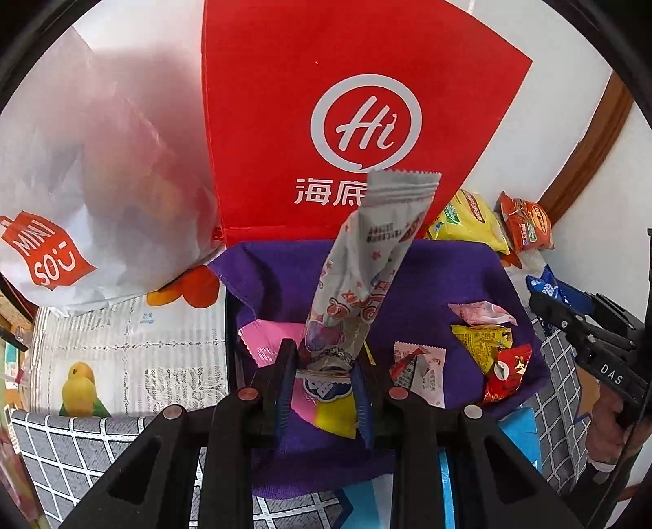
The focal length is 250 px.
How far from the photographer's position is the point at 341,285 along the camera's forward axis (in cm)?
8.1

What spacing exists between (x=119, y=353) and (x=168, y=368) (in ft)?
0.194

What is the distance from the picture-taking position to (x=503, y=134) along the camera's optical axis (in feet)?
0.879

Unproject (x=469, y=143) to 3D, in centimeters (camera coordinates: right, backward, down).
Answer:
(12.7, -16.2, -11.9)

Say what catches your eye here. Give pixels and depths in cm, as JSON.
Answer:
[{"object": "long silver stick packet", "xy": [358, 276], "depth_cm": 7.7}]

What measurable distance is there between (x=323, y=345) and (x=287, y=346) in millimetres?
20

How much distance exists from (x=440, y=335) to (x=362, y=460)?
0.151m

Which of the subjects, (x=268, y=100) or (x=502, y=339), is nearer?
(x=268, y=100)

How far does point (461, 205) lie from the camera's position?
12.17 inches

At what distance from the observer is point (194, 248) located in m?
0.222

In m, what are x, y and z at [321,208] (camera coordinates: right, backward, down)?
(0.000, -0.214, -0.065)

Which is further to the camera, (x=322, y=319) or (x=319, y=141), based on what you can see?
(x=319, y=141)

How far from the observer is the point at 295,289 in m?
0.242

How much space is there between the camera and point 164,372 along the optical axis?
0.178m

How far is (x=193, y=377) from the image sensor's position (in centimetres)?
18.2

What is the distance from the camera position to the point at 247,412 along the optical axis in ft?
0.225

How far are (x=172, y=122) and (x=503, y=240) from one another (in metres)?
0.483
